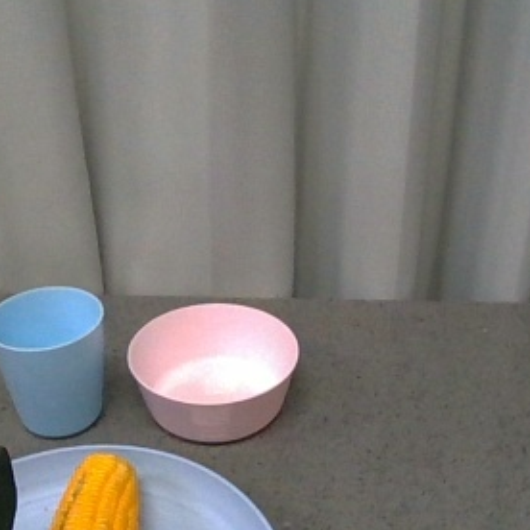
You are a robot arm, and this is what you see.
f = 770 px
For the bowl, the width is 11.3 cm.
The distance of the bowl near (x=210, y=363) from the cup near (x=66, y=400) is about 12.2 cm.
